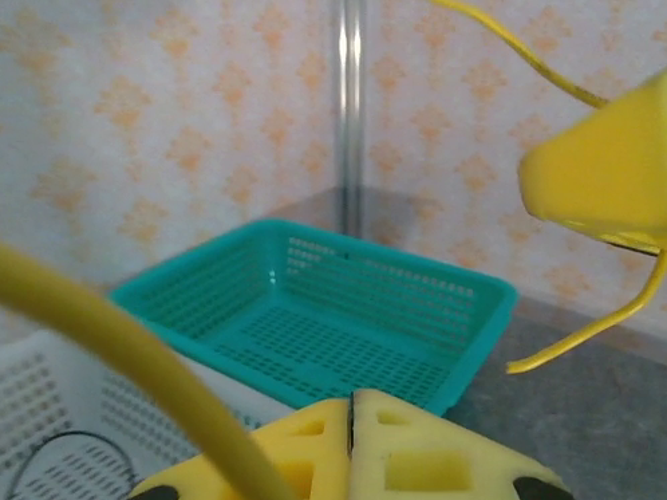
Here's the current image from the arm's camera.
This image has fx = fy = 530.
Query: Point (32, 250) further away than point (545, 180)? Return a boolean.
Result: True
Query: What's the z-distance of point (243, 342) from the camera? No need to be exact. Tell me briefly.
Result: Along the camera's viewing axis, point (243, 342) is 63 cm out.
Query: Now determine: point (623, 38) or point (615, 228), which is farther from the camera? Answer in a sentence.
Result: Of point (623, 38) and point (615, 228), the camera is farther from point (623, 38).
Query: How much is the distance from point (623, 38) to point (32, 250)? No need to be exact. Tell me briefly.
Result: Straight-line distance, point (623, 38) to point (32, 250): 63 cm.
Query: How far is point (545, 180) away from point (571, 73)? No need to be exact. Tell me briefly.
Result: Point (545, 180) and point (571, 73) are 55 cm apart.
